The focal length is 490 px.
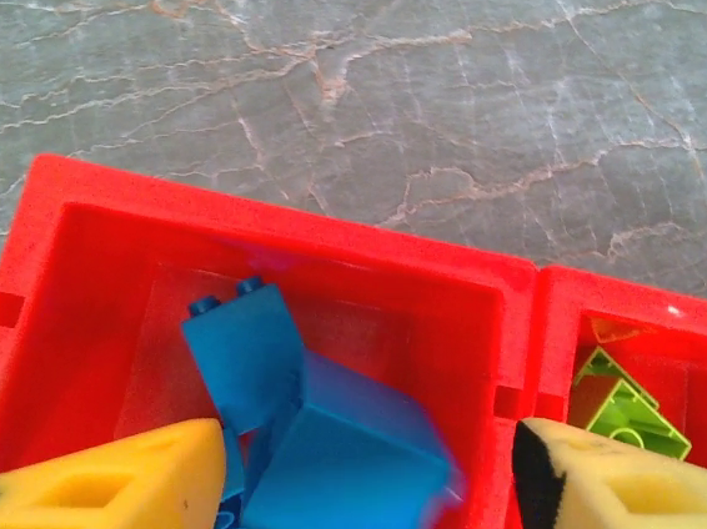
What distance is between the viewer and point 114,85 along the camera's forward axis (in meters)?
0.19

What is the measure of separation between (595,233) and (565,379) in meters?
0.12

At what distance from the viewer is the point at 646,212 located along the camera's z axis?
8.47 inches

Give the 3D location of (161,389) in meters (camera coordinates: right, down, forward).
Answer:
(-0.068, 0.044, 0.174)

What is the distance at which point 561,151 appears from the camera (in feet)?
0.70

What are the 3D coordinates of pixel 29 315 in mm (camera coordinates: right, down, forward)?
(-68, 11, 102)

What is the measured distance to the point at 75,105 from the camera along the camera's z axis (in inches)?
7.39

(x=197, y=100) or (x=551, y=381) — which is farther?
(x=197, y=100)

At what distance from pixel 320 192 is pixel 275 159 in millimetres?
22

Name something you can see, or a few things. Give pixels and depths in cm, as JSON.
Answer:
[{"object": "blurred blue lego", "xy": [351, 464], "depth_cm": 10.8}]

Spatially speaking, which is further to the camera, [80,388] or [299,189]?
[299,189]

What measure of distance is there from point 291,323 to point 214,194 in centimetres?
5.5

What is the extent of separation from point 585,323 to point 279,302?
88mm

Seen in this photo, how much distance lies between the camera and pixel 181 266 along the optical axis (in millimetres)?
177

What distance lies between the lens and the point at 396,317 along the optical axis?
0.19 metres

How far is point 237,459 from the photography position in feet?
0.46

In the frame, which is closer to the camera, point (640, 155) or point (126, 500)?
point (126, 500)

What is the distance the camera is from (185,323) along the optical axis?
14.7 centimetres
